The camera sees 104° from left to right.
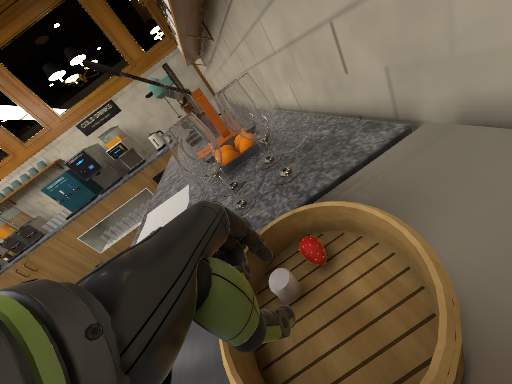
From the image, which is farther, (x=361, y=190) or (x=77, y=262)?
(x=77, y=262)

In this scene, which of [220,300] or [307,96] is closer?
[220,300]

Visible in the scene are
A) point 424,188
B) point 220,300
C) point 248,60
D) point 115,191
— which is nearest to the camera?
point 220,300

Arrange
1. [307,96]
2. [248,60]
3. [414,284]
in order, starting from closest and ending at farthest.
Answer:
[414,284], [307,96], [248,60]

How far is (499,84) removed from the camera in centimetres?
22.8

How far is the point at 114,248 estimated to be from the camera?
272.3 cm

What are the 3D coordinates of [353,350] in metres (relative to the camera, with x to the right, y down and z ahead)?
(0.071, 0.115, 0.145)

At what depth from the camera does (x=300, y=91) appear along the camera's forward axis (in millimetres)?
645

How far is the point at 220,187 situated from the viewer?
1.926 ft

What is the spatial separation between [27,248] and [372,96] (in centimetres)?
402.2

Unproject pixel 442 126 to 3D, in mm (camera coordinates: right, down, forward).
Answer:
(249, -87, 267)

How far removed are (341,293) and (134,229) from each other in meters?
3.067

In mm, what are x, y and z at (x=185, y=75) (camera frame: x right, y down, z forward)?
(-971, -1605, 2757)

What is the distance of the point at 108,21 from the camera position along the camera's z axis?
7.675 feet

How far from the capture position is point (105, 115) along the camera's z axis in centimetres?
269.5

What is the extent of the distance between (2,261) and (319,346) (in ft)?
15.277

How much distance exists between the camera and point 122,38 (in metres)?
2.429

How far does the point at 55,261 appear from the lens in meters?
2.583

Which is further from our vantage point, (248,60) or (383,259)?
(248,60)

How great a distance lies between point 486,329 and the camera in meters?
0.125

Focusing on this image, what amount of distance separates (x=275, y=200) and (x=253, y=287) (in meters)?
0.191

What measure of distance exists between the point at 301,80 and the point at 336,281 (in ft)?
1.928

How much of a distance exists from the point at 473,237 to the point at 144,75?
3365 mm
